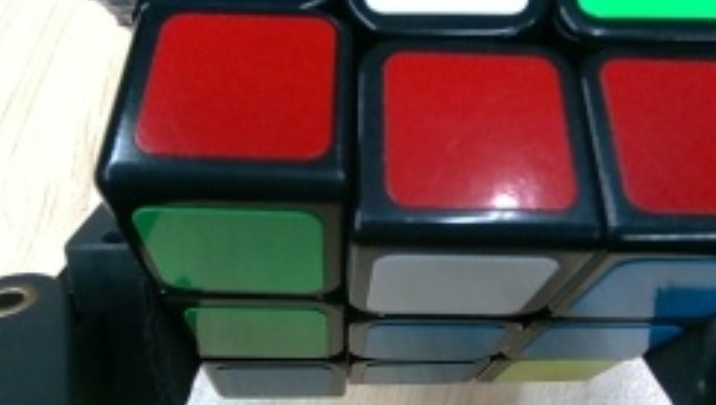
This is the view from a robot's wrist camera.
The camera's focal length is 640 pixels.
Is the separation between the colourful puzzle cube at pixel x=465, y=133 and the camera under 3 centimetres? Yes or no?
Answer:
No
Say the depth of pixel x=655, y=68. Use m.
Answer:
Roughly 0.064 metres
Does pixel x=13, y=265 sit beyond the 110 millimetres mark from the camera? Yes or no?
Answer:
Yes
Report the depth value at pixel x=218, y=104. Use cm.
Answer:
Roughly 6.0 centimetres
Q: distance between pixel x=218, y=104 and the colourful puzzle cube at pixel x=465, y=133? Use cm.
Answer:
Roughly 2.3 centimetres
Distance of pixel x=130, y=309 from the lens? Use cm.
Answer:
Roughly 7.6 centimetres
